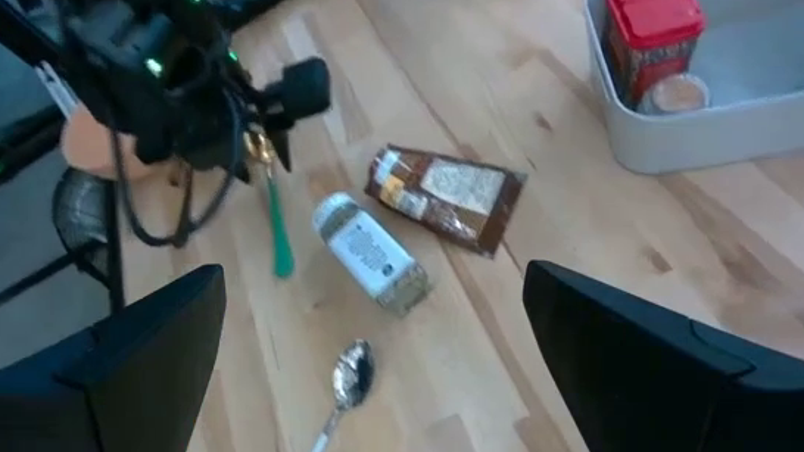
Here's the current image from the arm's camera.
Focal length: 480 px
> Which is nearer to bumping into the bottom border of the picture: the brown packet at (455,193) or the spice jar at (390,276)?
the spice jar
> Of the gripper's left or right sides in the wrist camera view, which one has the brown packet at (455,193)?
right
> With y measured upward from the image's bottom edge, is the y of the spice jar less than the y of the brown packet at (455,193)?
yes
